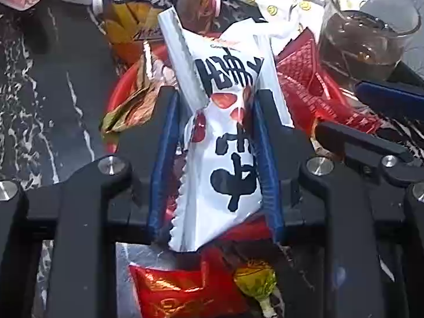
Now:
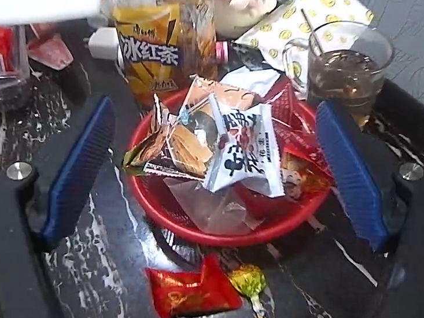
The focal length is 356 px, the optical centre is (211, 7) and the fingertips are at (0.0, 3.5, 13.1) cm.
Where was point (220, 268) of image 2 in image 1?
[223, 266]
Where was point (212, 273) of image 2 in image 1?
[214, 273]
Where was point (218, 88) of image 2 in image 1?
[220, 42]
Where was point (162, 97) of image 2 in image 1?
[152, 46]
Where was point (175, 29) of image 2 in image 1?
out of view
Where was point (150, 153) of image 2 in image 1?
[139, 116]
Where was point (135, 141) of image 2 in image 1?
[116, 100]
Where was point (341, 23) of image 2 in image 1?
out of view
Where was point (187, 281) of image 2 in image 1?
[184, 283]
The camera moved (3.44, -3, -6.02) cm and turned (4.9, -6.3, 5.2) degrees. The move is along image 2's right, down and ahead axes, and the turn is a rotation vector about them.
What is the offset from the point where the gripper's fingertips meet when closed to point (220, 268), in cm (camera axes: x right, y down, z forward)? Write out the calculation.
In image 1: (223, 266)
Lens distortion: too large to triangulate
Depth by eye ≈ 22.0 cm
Right of the camera ≈ 0.7 cm
Down from the camera ≈ 20.1 cm
From the fingertips = (right, down, depth) - fingertips = (0.7, 20.1, 22.0) - (0.0, 3.5, 13.1) = (0.7, 16.6, 8.9) cm
If I closed now, would that point be between the fingertips? no
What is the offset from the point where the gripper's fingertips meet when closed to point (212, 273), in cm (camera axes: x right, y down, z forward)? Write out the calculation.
In image 1: (214, 273)
Lens distortion: too large to triangulate
Depth by eye ≈ 21.4 cm
Right of the camera ≈ 0.0 cm
Down from the camera ≈ 20.2 cm
From the fingertips = (right, down, depth) - fingertips = (0.0, 20.2, 21.4) - (0.0, 3.5, 13.1) = (0.0, 16.7, 8.3) cm
If I closed now, would that point be between the fingertips? no
